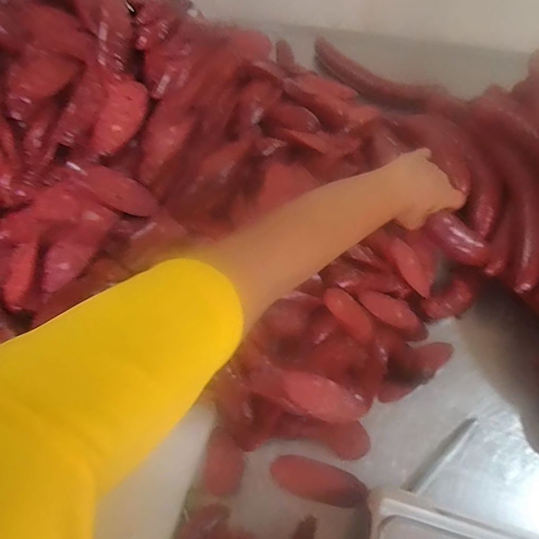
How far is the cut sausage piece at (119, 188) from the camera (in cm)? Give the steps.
Endpoints: (80, 171), (155, 212)
True span ≈ 8.7 cm
Apparent span = √((155 − 80)² + (212 − 171)²) = 85 px
Focal length ≈ 400 px
Depth = focal length × true span / apparent span = 400 × 8.7 / 85 = 40.9 cm
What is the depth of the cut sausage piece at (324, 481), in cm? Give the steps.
Endpoints: (270, 467), (366, 496)
True span ≈ 10.3 cm
Apparent span = √((366 − 270)² + (496 − 467)²) = 100 px
Depth = focal length × true span / apparent span = 400 × 10.3 / 100 = 41.2 cm
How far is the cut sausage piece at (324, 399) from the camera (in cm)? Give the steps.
Endpoints: (282, 375), (363, 415)
True span ≈ 8.8 cm
Apparent span = √((363 − 282)² + (415 − 375)²) = 90 px
Depth = focal length × true span / apparent span = 400 × 8.8 / 90 = 39.1 cm
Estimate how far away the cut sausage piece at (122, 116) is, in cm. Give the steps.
Endpoints: (126, 76), (97, 156)
True span ≈ 8.9 cm
Apparent span = √((126 − 97)² + (156 − 76)²) = 85 px
Depth = focal length × true span / apparent span = 400 × 8.9 / 85 = 41.9 cm
